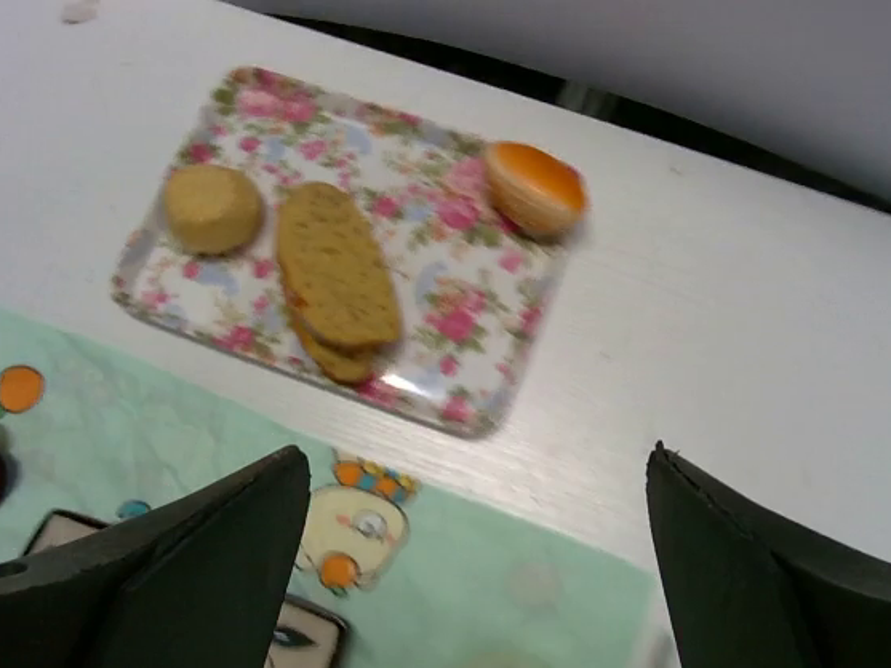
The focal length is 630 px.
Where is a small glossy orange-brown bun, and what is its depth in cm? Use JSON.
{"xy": [538, 190], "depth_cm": 41.3}
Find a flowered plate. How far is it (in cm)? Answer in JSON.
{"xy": [474, 280], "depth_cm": 45.0}
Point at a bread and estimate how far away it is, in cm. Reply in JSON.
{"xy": [210, 200], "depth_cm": 42.2}
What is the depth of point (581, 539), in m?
0.41
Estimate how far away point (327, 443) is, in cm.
42.3
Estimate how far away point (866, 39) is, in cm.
36.6
